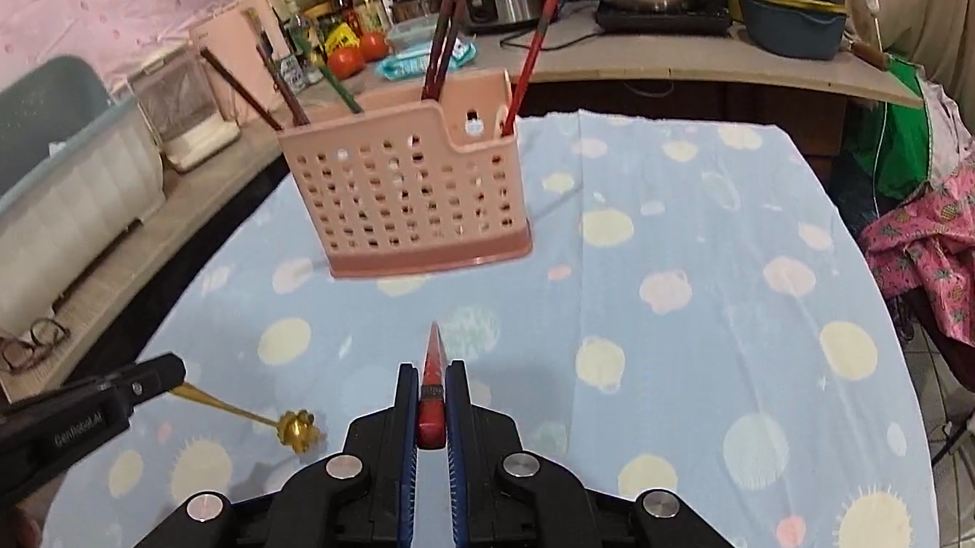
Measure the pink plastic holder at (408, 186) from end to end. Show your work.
Physical size ≈ 16.4 cm
Edge pixels: (390, 86), (421, 273)
Size in the image = sqrt((421 - 390)^2 + (273 - 86)^2) = 190 px
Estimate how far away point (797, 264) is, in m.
0.28
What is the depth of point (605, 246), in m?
0.36
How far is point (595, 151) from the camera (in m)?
0.48
